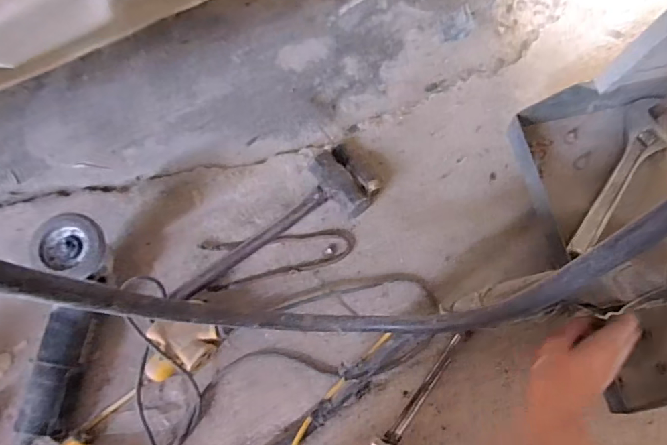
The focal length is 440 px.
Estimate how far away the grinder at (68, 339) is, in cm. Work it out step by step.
Opposite edges: (76, 213), (53, 438)
Real span ≈ 30.1 cm
Span in pixels = sqrt((76 - 53)^2 + (438 - 213)^2) = 226 px
Distance from the camera = focal length * real span / span in pixels = 440 * 30.1 / 226 = 58.6 cm
